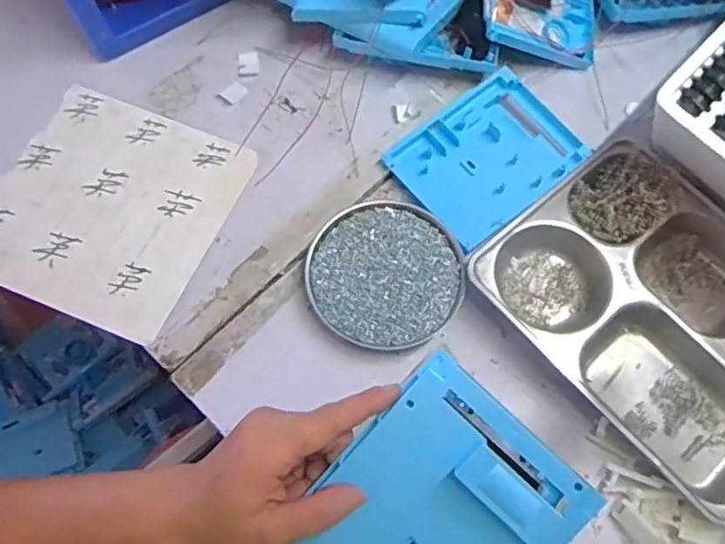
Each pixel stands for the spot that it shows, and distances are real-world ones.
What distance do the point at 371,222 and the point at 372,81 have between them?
16.3cm

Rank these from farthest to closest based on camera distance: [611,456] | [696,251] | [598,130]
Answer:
[598,130]
[696,251]
[611,456]

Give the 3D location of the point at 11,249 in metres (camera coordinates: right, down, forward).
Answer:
(-0.315, -0.020, 0.570)

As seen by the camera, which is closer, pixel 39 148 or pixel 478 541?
pixel 478 541

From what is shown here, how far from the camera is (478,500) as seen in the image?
34.1 centimetres

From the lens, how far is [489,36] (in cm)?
59.2

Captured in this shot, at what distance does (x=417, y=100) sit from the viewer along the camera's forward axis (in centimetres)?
62.1

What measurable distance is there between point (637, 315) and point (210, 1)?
54.4cm

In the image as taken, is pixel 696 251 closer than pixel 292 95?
Yes

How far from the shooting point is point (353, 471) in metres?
0.359

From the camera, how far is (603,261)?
52.4cm

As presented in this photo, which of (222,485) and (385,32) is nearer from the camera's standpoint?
(222,485)

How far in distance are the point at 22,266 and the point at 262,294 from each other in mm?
213

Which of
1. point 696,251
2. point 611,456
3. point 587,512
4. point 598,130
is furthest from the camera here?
point 598,130

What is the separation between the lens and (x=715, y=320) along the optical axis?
1.784ft

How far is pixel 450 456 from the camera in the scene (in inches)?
13.52

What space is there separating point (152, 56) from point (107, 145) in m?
0.114

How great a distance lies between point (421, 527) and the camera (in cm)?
34.9

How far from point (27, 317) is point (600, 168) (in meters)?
1.077

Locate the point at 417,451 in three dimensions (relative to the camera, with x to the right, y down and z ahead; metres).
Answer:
(0.032, 0.102, 0.351)

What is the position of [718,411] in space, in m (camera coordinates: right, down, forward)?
(0.298, 0.117, 0.506)

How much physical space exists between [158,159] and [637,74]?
49.1cm

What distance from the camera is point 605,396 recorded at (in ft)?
1.689
